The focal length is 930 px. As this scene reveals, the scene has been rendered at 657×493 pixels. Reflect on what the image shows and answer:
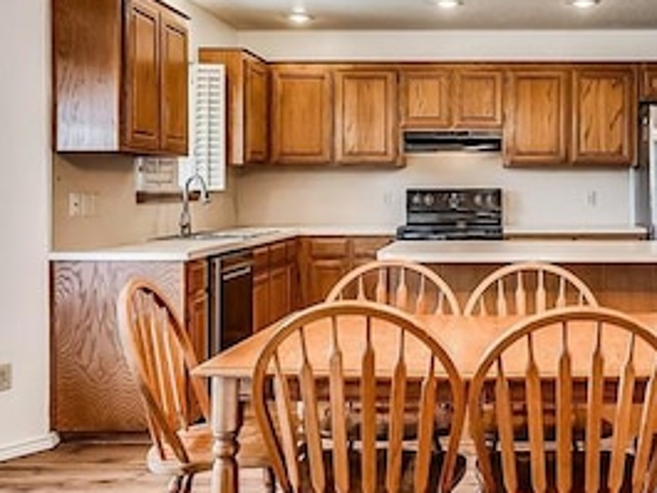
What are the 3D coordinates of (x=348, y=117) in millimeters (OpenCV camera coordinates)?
(153, -922, 6640)

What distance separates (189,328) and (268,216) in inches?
110

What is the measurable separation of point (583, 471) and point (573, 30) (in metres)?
4.93

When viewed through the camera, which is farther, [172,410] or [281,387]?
[172,410]

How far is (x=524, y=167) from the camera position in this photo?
6.67m

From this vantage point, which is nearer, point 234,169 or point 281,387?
point 281,387

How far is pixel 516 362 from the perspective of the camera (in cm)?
228

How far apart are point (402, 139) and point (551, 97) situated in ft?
3.62

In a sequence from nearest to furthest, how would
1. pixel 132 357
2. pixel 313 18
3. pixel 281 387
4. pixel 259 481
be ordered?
pixel 281 387 < pixel 132 357 < pixel 259 481 < pixel 313 18

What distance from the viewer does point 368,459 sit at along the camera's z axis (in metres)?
2.07

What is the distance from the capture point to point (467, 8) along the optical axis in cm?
580

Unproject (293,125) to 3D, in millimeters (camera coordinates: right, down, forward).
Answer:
(-229, -872, 6710)

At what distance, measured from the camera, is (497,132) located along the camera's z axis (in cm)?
650

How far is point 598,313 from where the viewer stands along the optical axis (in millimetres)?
1904

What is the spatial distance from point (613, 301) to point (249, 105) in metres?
3.11

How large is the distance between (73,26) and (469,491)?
8.61 feet

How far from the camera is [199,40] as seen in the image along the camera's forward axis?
616 centimetres

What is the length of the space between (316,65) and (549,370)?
475cm

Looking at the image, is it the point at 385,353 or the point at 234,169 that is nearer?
the point at 385,353

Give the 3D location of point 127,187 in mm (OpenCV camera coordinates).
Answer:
(-1012, -322, 5067)

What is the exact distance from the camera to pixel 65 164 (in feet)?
14.8

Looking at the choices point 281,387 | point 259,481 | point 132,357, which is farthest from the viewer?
point 259,481

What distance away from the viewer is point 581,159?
6373mm
